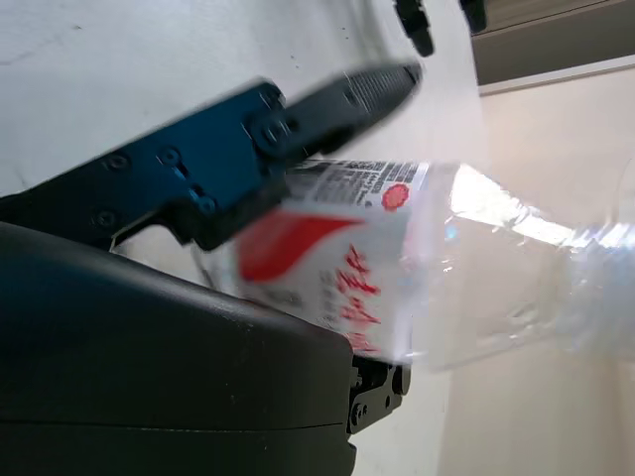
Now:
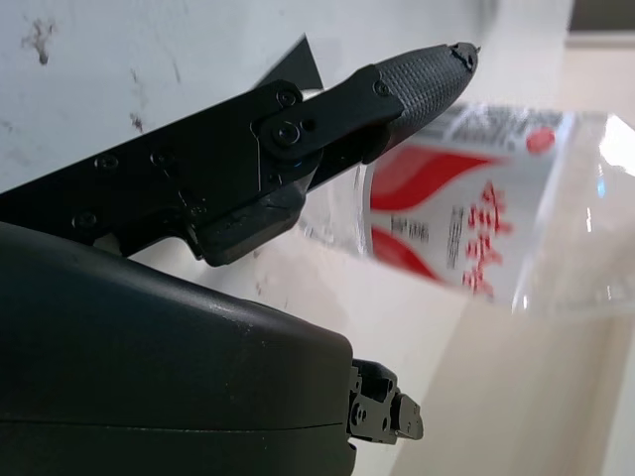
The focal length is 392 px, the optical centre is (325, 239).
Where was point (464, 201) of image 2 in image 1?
[329, 265]
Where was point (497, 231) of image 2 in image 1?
[365, 290]
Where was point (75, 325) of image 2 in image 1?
on the gripper
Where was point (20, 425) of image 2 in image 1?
on the gripper
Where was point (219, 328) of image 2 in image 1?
on the gripper
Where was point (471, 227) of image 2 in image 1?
[341, 291]
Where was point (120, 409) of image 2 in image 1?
on the gripper
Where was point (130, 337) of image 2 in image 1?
on the gripper
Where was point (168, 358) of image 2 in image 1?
on the gripper
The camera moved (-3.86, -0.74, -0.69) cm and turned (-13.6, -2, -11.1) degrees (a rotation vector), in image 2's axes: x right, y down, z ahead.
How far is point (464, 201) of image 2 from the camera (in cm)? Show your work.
Same point in image 1: (329, 265)
Lens distortion: small
With the camera's turn undone = (329, 265) rotated by (13.6, 2, 11.1) degrees = (347, 173)
Parallax in x = 347 - 464 = -117 px
Pixels from centre = 347 - 325 = 22 px
Depth = (focal length * move right - pixels from centre * move ahead) / parallax = (392 * (-3.86) - 22 * (-0.69)) / (-117) = (-1513.12 - (-15.18)) / (-117) = -1497.94 / (-117) = 12.8 cm
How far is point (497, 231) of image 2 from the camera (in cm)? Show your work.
Same point in image 1: (365, 290)
Lens distortion: small
With the camera's turn undone = (365, 290) rotated by (13.6, 2, 11.1) degrees = (377, 205)
Parallax in x = 377 - 497 = -120 px
Pixels from centre = 377 - 325 = 52 px
Depth = (focal length * move right - pixels from centre * move ahead) / parallax = (392 * (-3.86) - 52 * (-0.69)) / (-120) = (-1513.12 - (-35.88)) / (-120) = -1477.24 / (-120) = 12.3 cm
